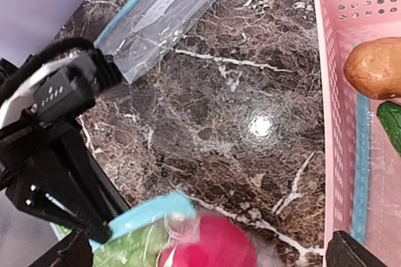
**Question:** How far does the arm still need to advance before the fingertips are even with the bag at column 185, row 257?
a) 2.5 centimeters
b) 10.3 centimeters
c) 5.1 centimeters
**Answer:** c

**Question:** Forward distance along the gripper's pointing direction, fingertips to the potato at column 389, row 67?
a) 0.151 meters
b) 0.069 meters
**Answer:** a

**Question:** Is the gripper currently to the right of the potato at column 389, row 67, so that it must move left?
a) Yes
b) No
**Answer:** b

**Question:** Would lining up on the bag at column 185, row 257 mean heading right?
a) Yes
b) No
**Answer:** b

